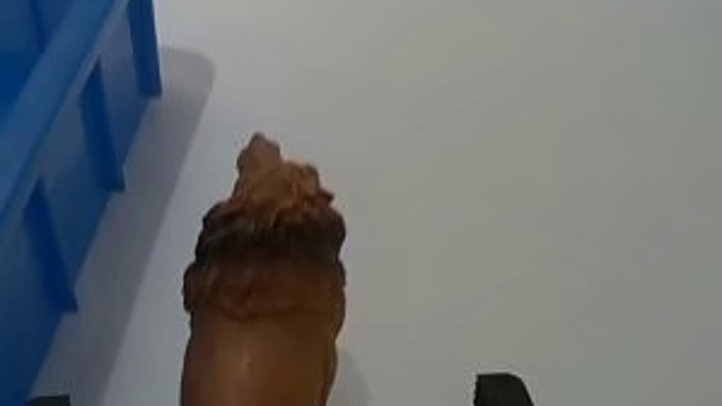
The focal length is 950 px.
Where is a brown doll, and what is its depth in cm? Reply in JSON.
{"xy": [264, 279], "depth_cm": 18.7}
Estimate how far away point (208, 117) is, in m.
0.315
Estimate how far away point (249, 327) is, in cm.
18.6
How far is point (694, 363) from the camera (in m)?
0.242
